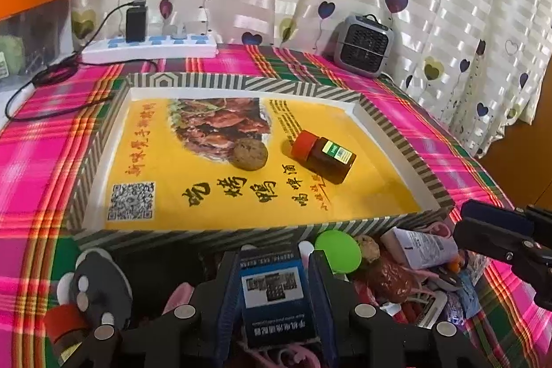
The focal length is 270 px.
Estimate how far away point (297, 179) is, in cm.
24.7
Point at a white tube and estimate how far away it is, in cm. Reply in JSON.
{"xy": [419, 245], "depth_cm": 18.5}
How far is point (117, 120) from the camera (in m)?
0.244
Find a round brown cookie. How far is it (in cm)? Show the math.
Position in the image: (250, 153)
Opposite edges: (232, 148), (267, 160)
Size in pixels = sqrt((267 - 232)^2 + (160 - 148)^2) = 37 px
Physical size: about 3.1 cm
Distance from the camera = focal length * physical size / size in pixels = 270 * 3.1 / 37 = 22.6 cm
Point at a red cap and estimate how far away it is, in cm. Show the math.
Position in the image: (303, 145)
Opposite edges: (295, 159), (310, 132)
Size in pixels = sqrt((310 - 295)^2 + (159 - 132)^2) = 31 px
Physical size: about 2.9 cm
Distance from the camera = focal length * physical size / size in pixels = 270 * 2.9 / 31 = 25.3 cm
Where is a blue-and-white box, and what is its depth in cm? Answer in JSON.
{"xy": [276, 298], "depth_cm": 12.7}
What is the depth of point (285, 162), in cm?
25.9
